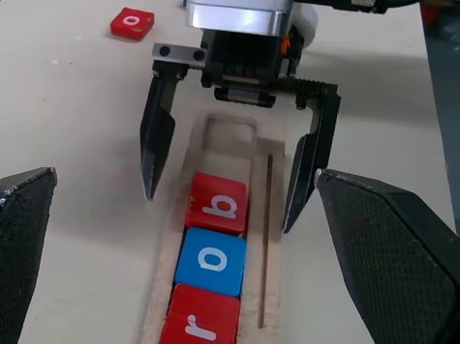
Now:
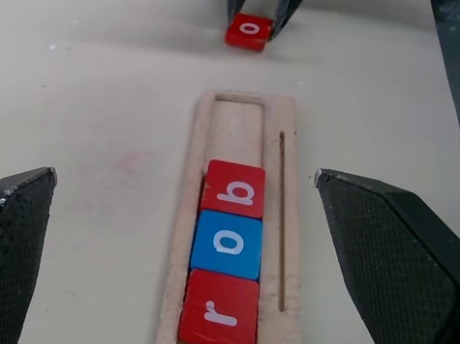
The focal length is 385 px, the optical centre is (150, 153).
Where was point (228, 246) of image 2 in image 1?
[211, 263]
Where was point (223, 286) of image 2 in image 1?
[205, 301]
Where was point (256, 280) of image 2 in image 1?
[237, 297]
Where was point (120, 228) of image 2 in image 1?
[110, 241]
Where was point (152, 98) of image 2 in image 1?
hidden
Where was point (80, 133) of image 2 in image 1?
[77, 148]
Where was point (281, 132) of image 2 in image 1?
[270, 154]
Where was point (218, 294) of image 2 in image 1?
[200, 309]
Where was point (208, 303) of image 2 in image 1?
[190, 317]
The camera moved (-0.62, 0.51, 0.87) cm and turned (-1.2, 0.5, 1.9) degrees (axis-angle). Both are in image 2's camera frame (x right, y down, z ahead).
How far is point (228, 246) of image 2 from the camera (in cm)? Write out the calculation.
Match in image 1: (211, 263)
Lens distortion: small
Without the rotation = (211, 263) rotated by (1.2, -0.5, -1.9) degrees = (211, 252)
Shift in x = 211 - 228 = -17 px
Pixels from centre = 211 - 150 = 61 px
Depth = (focal length * move right - pixels from centre * move ahead) / shift = (385 * (-0.62) - 61 * 0.87) / (-17) = (-238.7 - 53.07) / (-17) = -291.77 / (-17) = 17.2 cm
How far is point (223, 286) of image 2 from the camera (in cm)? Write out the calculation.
Match in image 1: (205, 301)
Lens distortion: small
Without the rotation = (205, 301) rotated by (1.2, -0.5, -1.9) degrees = (206, 290)
Shift in x = 206 - 223 = -17 px
Pixels from centre = 206 - 150 = 56 px
Depth = (focal length * move right - pixels from centre * move ahead) / shift = (385 * (-0.62) - 56 * 0.87) / (-17) = (-238.7 - 48.72) / (-17) = -287.42 / (-17) = 16.9 cm
